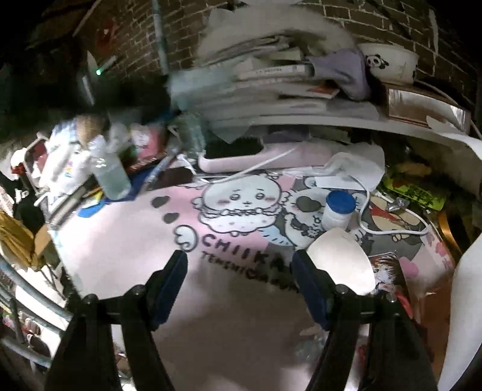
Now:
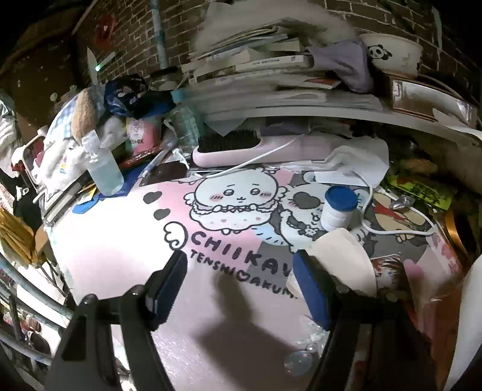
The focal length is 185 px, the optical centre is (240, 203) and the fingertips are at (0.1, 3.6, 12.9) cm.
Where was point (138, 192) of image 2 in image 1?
[146, 197]
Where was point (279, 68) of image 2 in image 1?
[281, 77]
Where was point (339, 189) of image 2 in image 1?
[338, 193]
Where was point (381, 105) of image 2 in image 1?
[377, 113]
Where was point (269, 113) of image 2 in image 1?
[271, 121]
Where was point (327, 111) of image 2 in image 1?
[326, 119]
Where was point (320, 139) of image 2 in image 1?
[320, 145]
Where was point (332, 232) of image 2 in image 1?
[333, 232]
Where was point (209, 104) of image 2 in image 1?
[214, 112]
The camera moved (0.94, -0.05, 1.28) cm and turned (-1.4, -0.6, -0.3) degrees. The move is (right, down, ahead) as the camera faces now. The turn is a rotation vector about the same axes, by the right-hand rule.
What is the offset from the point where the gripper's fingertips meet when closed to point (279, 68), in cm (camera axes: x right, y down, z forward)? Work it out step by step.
Same point in image 1: (281, 77)
Lens distortion: too large to triangulate
Depth ~ 22.3 cm
Right of the camera ~ 6.0 cm
Down from the camera ~ -20.9 cm
Offset = (right, down, depth) - fingertips = (6.0, -20.9, 22.3) - (0.1, 3.6, 12.9) = (5.9, -24.5, 9.4) cm
Would the fingertips close on that exact spot? no
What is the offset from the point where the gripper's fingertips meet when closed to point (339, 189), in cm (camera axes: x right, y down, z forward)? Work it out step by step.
Same point in image 1: (338, 193)
Lens distortion: too large to triangulate
Depth ~ 14.6 cm
Right of the camera ~ 8.6 cm
Down from the camera ~ -1.2 cm
Offset = (right, down, depth) - fingertips = (8.6, -1.2, 14.6) - (0.1, 3.6, 12.9) = (8.5, -4.8, 1.7) cm
Would the fingertips close on that exact spot? no
